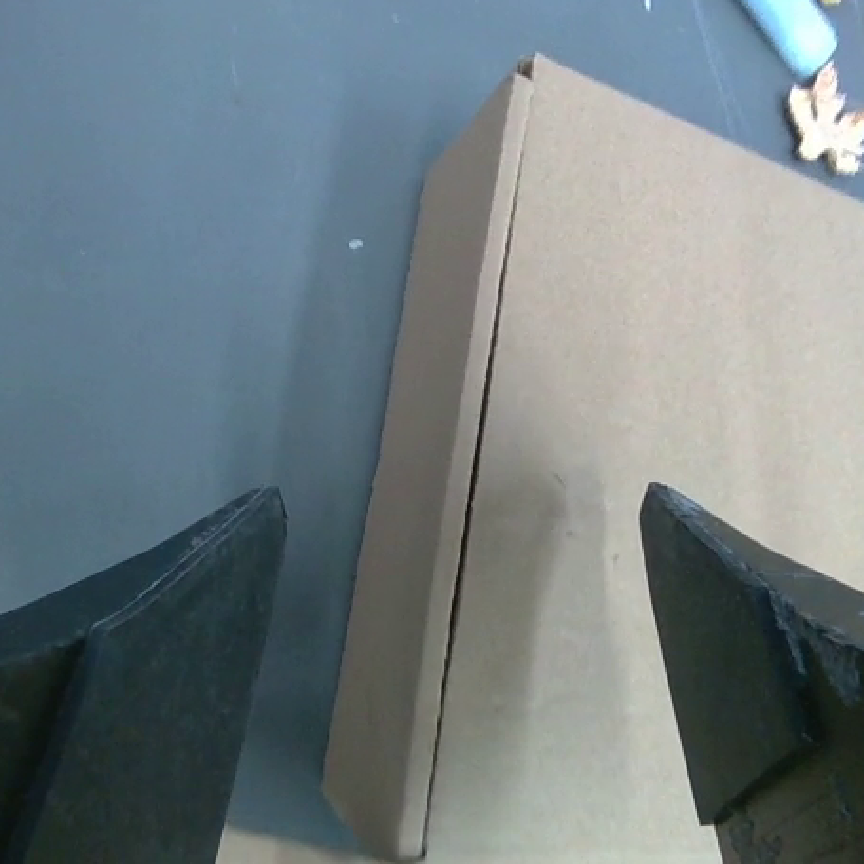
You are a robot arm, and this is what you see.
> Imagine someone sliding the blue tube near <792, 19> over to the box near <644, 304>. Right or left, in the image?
Left
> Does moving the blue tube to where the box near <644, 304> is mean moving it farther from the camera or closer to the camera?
Closer
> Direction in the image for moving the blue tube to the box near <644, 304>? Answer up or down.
Down
